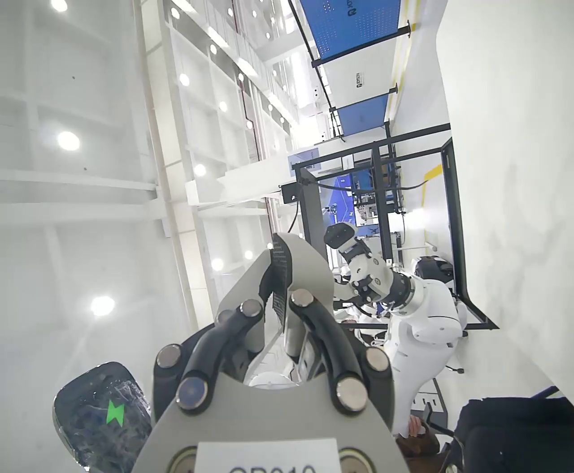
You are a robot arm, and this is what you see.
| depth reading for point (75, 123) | 2.2 m |
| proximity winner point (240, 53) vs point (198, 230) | point (198, 230) |
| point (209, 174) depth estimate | 3.5 m |
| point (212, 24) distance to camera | 3.3 m |
